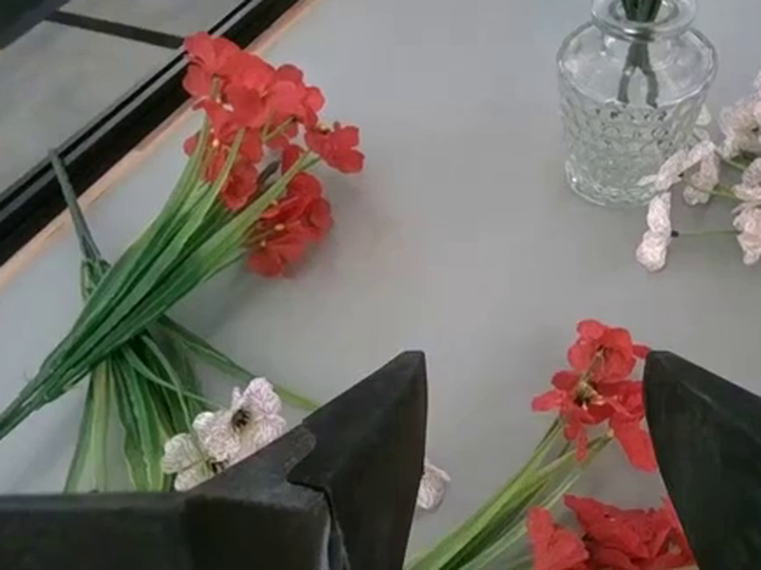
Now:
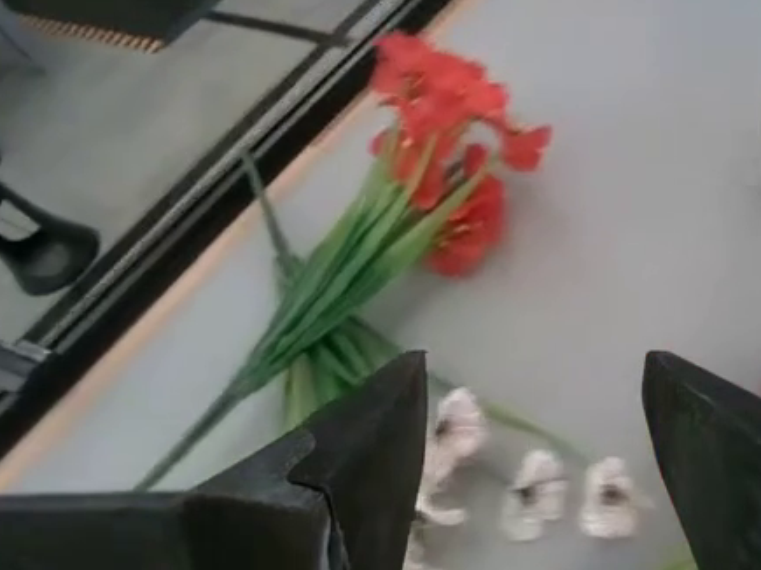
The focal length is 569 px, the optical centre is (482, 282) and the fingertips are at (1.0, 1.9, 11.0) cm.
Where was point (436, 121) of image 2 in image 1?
[242, 120]
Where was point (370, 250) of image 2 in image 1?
[176, 250]
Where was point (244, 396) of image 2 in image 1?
[38, 404]
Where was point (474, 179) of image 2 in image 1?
[286, 177]
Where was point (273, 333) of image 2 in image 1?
[71, 339]
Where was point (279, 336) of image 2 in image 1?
[77, 342]
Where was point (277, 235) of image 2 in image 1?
[84, 238]
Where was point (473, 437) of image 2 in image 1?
[272, 426]
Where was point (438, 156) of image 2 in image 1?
[248, 155]
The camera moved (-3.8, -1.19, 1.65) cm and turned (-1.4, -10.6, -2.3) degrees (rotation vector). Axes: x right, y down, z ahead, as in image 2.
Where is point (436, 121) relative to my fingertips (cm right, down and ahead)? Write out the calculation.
Same point in image 1: (242, 120)
Lens distortion: small
Without the rotation = (242, 120) rotated by (1.4, 10.6, 2.3) degrees = (363, 107)
Shift in x = 363 − 436 = -73 px
Pixels from centre = 363 − 482 = -119 px
Depth = (focal length × move right − pixels from centre × move ahead) ÷ shift = (569 × (-3.8) − (-119) × 1.65) ÷ (-73) = (-2162.2 − (-196.35)) ÷ (-73) = -1965.85 ÷ (-73) = 26.9 cm
Right of the camera = (x − centre x) × depth ÷ focal length = (436 − 482) × 26.9 ÷ 569 = -2.2 cm
Down from the camera = (y − centre y) × depth ÷ focal length = (121 − 282) × 26.9 ÷ 569 = -7.6 cm
Offset = (right, down, depth) − fingertips = (-2.2, -7.6, 26.9) − (1.0, 1.9, 11.0) = (-3.2, -9.5, 15.9) cm
Between the fingers? no
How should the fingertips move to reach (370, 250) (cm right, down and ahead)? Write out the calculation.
Same point in image 1: (176, 250)
Lens distortion: small
Without the rotation = (176, 250) rotated by (1.4, 10.6, 2.3) degrees = (302, 230)
Shift in x = 302 − 370 = -68 px
Pixels from centre = 302 − 482 = -180 px
Depth = (focal length × move right − pixels from centre × move ahead) ÷ shift = (569 × (-3.8) − (-180) × 1.65) ÷ (-68) = (-2162.2 − (-297)) ÷ (-68) = -1865.2 ÷ (-68) = 27.4 cm
Right of the camera = (x − centre x) × depth ÷ focal length = (370 − 482) × 27.4 ÷ 569 = -5.4 cm
Down from the camera = (y − centre y) × depth ÷ focal length = (250 − 282) × 27.4 ÷ 569 = -1.5 cm
Offset = (right, down, depth) − fingertips = (-5.4, -1.5, 27.4) − (1.0, 1.9, 11.0) = (-6.4, -3.4, 16.4) cm
Between the fingers? no
